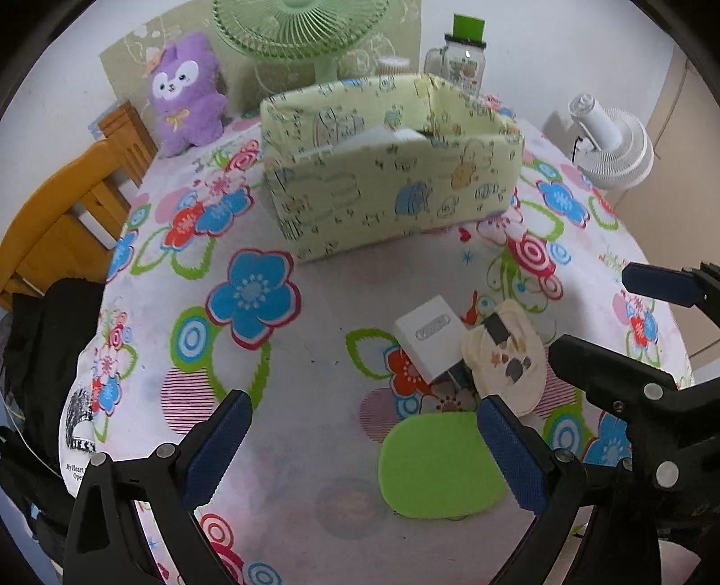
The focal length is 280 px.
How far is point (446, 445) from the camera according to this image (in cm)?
15.8

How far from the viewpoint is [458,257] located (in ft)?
0.734

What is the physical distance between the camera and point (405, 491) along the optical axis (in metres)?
0.146

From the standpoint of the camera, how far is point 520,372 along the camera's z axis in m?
0.161

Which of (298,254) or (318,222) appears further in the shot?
(298,254)

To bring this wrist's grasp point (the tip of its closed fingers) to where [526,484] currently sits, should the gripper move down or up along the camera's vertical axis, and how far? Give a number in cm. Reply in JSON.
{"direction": "down", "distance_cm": 1.7}

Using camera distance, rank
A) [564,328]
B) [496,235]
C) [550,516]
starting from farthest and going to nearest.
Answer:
[496,235], [564,328], [550,516]

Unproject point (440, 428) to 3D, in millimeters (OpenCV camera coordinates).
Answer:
(50, 73, 163)

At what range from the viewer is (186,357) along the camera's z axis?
19.4cm

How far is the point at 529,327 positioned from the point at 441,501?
136mm

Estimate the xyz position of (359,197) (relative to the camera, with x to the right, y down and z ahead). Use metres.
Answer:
(-0.002, -0.078, 0.173)

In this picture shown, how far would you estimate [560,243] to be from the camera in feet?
0.757

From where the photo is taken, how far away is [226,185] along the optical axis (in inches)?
11.08

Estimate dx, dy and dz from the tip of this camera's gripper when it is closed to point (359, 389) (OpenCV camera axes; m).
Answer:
(-0.002, 0.016, 0.051)

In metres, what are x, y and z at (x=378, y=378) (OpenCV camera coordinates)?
(0.011, 0.044, 0.185)

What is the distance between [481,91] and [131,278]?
2.359 feet

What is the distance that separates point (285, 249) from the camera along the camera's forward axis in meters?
0.232

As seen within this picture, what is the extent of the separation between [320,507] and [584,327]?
10.26 inches

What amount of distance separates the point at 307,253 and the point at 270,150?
0.283ft

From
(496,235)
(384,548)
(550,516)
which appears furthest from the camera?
(496,235)

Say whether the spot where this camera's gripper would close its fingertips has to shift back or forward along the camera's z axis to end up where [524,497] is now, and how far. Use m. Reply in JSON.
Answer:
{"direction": "back", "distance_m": 0.070}

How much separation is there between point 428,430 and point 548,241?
220 millimetres

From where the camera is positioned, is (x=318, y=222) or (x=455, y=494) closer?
(x=455, y=494)

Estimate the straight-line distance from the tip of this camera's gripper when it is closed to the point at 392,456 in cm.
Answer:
6.3

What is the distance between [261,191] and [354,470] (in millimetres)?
283

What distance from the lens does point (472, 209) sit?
0.704ft

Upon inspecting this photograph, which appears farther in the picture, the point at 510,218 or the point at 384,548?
the point at 510,218
